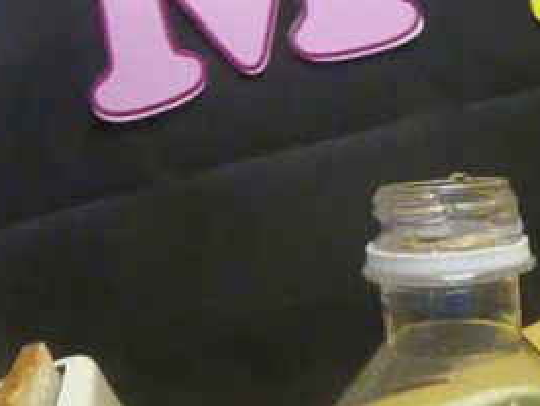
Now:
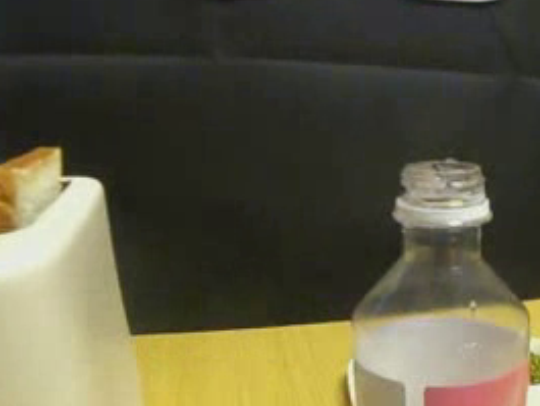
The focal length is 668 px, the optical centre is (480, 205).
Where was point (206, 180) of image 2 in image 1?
[194, 295]
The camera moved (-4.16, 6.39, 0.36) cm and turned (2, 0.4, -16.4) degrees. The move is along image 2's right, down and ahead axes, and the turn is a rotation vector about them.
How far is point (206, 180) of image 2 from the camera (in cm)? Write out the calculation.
Same point in image 1: (194, 295)
Lens distortion: too large to triangulate
Depth ≈ 58.3 cm
